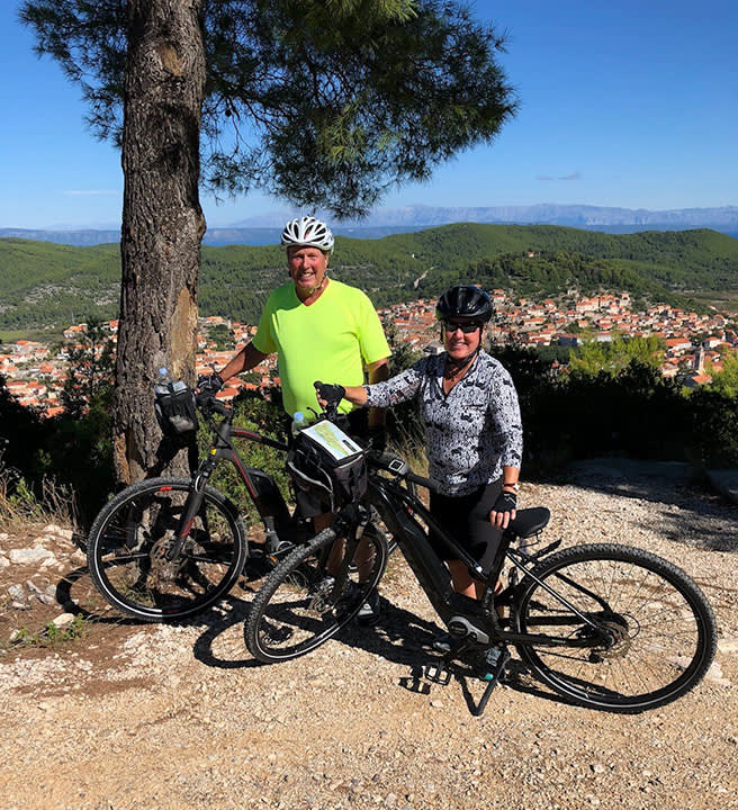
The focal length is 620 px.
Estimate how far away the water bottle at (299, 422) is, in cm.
282.4
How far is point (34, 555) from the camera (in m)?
3.879
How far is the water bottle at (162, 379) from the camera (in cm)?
338.7
